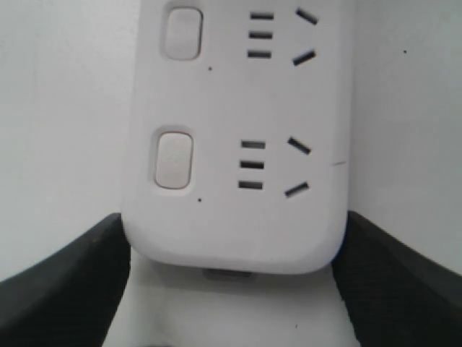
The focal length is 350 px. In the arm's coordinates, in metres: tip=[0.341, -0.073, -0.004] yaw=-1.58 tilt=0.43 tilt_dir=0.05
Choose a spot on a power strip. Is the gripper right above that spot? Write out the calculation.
Power strip: pixel (231, 217)
Going straight down, the gripper lands at: (234, 252)
Error right in the picture ≈ -0.001 m
Error up in the picture ≈ 0.013 m
Picture right, in the arm's axes = (cos(yaw), sin(yaw)) = (cos(-1.58), sin(-1.58)) = (-0.009, -1.000)
Picture up, in the arm's axes = (-sin(yaw), cos(yaw)) = (1.000, -0.009)
Move = error right · picture right + error up · picture up = -0.001 · (-0.009, -1.000) + 0.013 · (1.000, -0.009) = (0.013, 0.001) m
Target = tip + move = (0.341, -0.073) + (0.013, 0.001) = (0.354, -0.072) m
Distance to move = √(0.013² + 0.001²) = 0.013 m
Lined up (within 0.02 m)? 0.013 < 0.02, so yes
